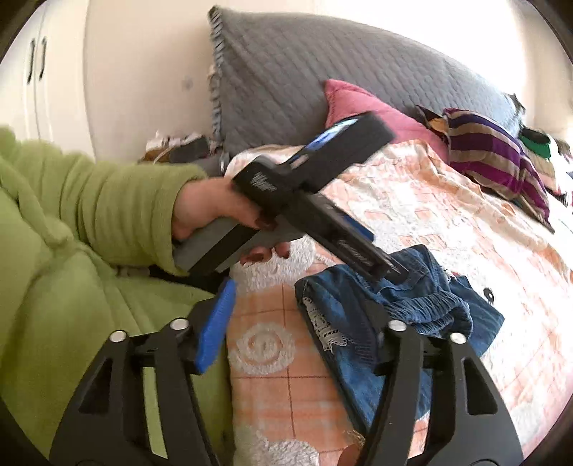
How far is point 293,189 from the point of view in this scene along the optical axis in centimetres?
14.0

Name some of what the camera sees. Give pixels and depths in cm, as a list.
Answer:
- green sleeve (107, 201): 17.6 cm

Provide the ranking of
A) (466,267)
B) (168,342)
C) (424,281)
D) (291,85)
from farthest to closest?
(291,85), (466,267), (424,281), (168,342)

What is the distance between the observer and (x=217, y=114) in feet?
2.280

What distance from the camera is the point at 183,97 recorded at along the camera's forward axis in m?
0.807

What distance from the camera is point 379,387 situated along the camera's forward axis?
15.0 cm

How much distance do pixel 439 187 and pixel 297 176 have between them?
60.1cm

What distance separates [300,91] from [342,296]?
72.8cm

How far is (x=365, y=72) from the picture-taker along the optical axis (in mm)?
670

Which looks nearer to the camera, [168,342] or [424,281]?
[168,342]

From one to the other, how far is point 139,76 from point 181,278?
1.057m

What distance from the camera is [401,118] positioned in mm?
648

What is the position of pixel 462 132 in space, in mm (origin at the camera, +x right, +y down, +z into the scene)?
(619, -337, 527)

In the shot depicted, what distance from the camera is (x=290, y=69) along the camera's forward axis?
2.073ft

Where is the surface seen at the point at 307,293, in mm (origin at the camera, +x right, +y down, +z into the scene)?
(22, 68, 222)

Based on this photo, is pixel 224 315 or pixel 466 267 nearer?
pixel 224 315

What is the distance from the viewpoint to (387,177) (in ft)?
1.887

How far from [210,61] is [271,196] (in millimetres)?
1007
